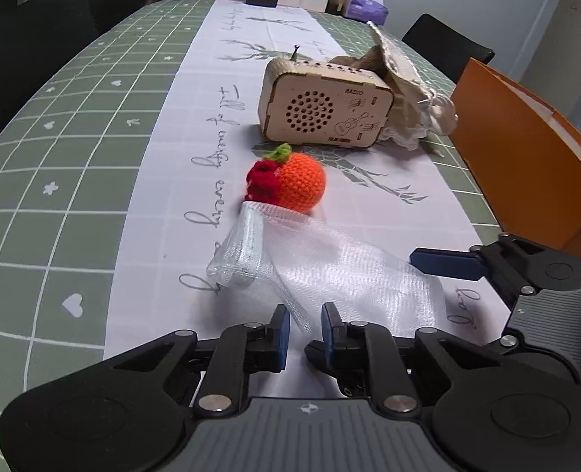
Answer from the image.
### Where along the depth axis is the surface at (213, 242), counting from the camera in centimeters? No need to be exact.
19 centimetres.

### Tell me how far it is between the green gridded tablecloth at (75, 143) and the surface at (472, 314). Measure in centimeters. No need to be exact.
36 centimetres.

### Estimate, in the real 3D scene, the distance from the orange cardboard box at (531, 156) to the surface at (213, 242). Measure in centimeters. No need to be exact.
30 centimetres.

